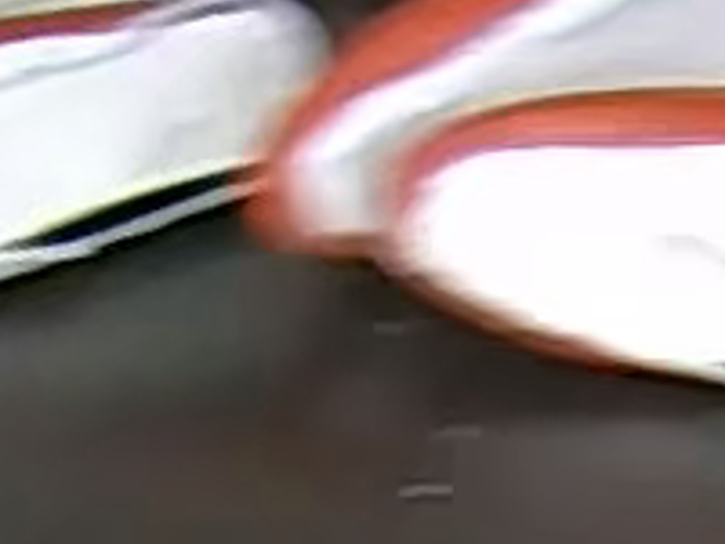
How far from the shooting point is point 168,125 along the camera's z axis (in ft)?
2.787

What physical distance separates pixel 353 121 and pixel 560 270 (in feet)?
0.312

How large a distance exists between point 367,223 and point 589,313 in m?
0.090

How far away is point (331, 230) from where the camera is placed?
2.517 ft

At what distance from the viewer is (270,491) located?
68.5cm

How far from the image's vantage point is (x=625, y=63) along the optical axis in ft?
2.648

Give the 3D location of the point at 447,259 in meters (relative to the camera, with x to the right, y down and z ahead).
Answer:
(0.029, -0.004, 0.741)

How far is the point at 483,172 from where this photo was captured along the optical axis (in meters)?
0.741

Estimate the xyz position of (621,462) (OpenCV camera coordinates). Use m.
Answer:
(0.083, 0.061, 0.695)

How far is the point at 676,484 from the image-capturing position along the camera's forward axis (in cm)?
69.0

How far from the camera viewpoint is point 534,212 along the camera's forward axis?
0.734 m

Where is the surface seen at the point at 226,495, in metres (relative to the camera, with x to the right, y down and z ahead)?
(-0.042, 0.069, 0.679)

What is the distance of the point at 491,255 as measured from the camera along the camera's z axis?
2.417 ft

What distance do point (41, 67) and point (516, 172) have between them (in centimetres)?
19.7

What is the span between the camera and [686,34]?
34.26 inches
